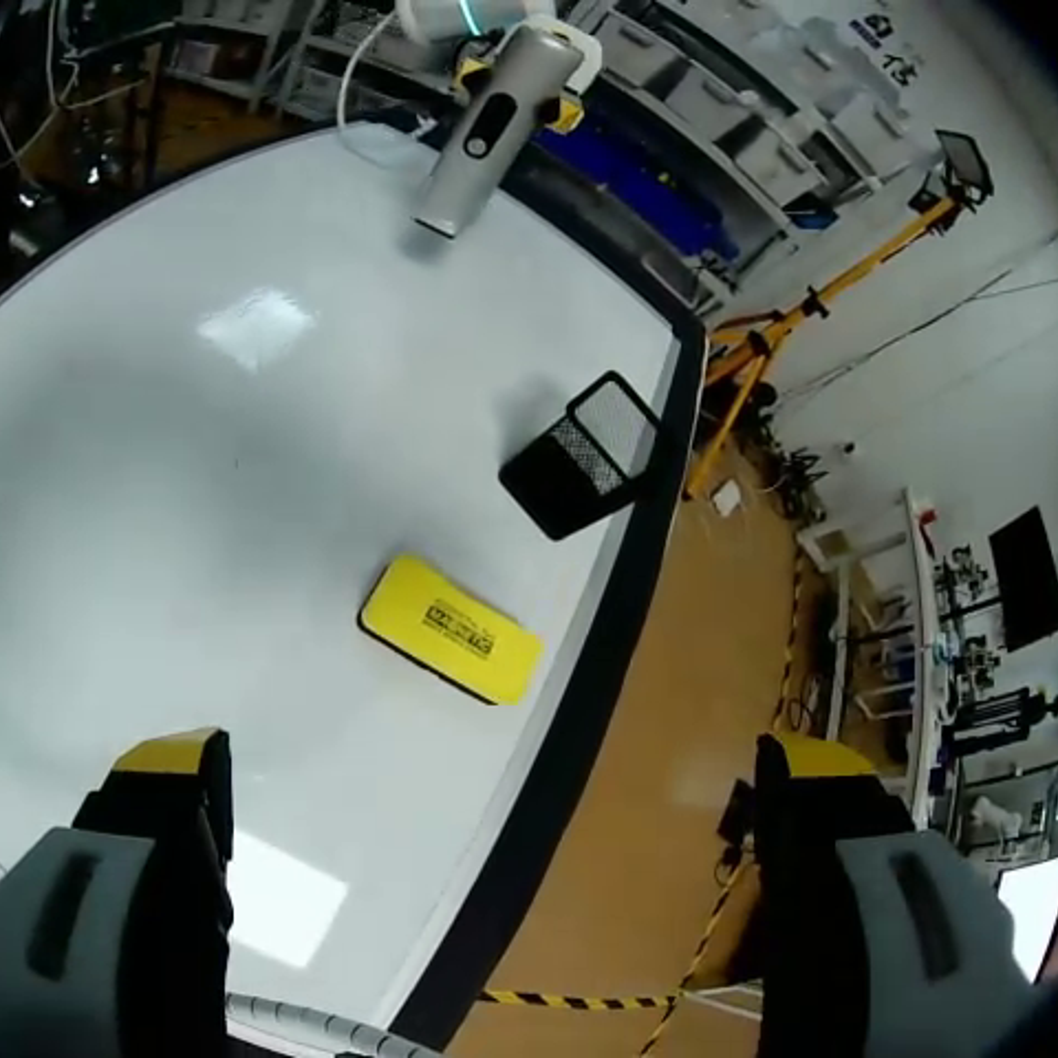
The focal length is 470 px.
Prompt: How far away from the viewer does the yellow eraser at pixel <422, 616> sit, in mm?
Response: roughly 266 millimetres

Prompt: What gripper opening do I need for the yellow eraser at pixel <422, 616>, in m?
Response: roughly 0.050 metres

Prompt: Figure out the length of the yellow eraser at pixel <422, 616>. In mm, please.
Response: roughly 110 millimetres

